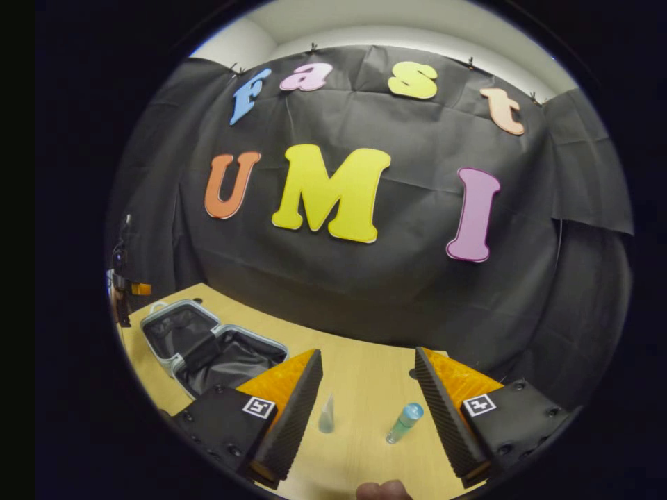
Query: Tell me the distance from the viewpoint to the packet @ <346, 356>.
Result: not in view
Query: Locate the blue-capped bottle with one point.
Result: <404, 422>
